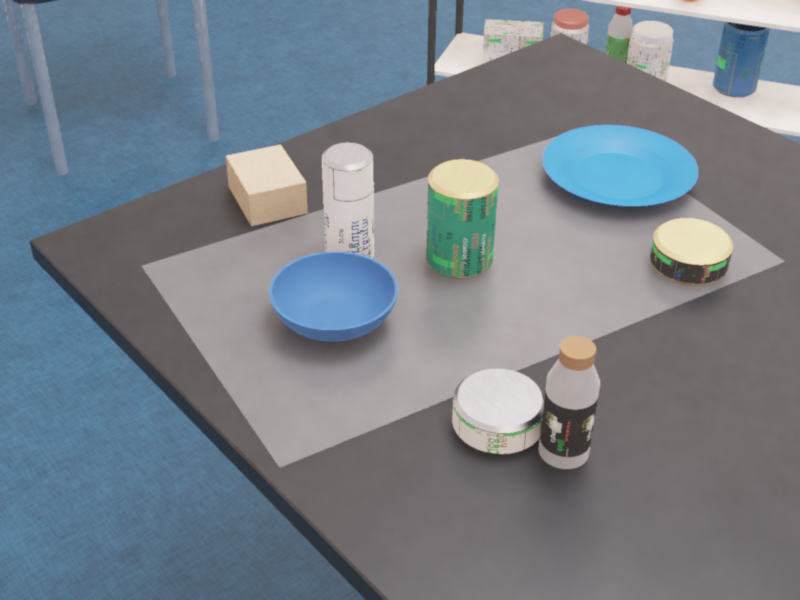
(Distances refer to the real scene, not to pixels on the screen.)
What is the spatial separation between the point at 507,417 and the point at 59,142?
1.942 metres

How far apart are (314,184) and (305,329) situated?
32.2 cm

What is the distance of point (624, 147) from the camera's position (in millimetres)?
1431

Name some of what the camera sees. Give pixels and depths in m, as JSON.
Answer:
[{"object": "plate", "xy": [620, 165], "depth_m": 1.405}]

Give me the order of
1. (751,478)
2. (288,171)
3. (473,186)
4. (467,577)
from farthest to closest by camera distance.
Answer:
(288,171) → (473,186) → (751,478) → (467,577)

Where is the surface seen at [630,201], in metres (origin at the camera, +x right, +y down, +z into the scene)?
(0.272, -0.116, 1.330)

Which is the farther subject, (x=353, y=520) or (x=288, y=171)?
(x=288, y=171)

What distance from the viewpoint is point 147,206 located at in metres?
1.334

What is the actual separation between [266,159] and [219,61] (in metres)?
1.957

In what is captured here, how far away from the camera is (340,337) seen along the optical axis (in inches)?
43.51

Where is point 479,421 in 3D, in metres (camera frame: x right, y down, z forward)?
(0.071, 0.108, 1.004)

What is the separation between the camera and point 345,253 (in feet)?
3.914

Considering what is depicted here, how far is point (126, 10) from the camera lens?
345.7 centimetres

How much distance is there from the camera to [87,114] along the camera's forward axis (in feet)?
9.666

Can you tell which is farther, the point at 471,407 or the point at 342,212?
the point at 342,212

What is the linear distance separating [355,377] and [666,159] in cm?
54.4

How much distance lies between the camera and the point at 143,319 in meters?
1.168

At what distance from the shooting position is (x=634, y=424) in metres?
1.052
